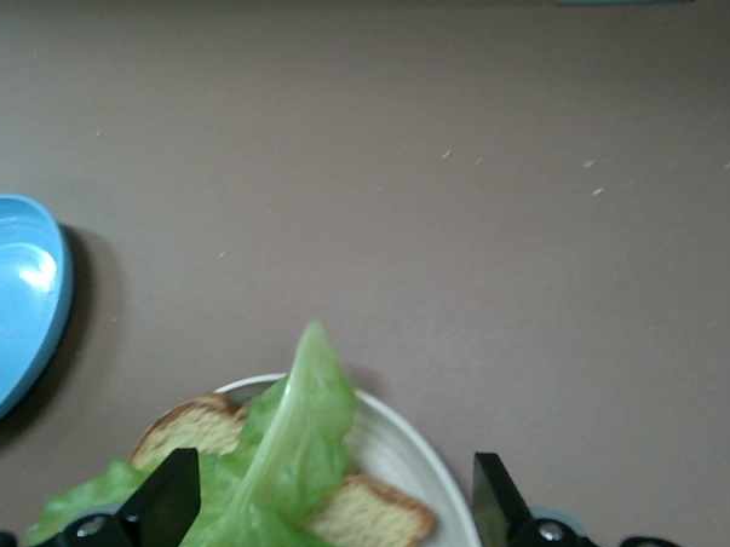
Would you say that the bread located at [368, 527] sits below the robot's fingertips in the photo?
Yes.
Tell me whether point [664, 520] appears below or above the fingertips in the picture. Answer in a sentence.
In the picture, point [664, 520] is below the fingertips.
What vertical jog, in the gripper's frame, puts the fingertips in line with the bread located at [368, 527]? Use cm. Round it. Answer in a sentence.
In the eye-in-hand camera, the up/down gap between the gripper's aim and the bread located at [368, 527] is 5 cm down.
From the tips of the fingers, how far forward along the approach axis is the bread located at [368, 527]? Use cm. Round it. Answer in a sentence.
Looking down the gripper's axis, the fingertips are behind the bread located at [368, 527] by 4 cm.
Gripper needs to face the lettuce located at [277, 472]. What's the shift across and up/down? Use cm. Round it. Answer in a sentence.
Pointing the fingers straight at the lettuce located at [277, 472] calls for a shift of 3 cm left and 2 cm down.
